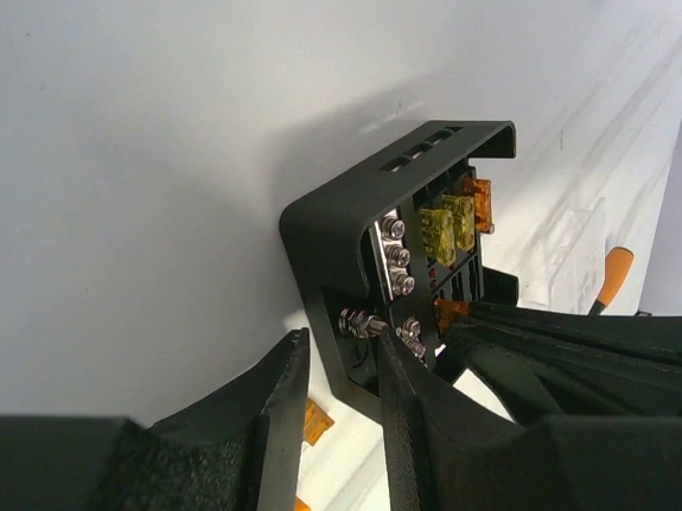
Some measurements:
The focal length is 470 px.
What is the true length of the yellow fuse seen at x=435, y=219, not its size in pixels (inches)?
0.7in
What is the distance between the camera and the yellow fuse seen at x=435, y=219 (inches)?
5.8in
